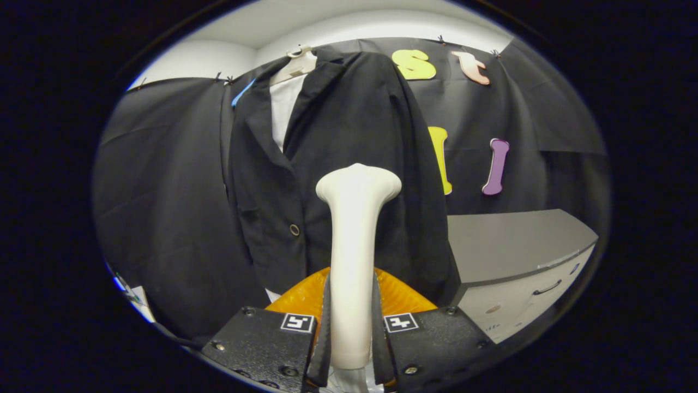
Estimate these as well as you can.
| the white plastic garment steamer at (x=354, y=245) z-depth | 12.8 centimetres |
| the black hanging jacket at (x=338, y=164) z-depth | 28.0 centimetres |
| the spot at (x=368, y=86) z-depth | 25.3 centimetres |
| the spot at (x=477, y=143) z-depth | 60.4 centimetres |
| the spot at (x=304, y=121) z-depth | 27.7 centimetres |
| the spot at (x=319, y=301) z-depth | 8.9 centimetres |
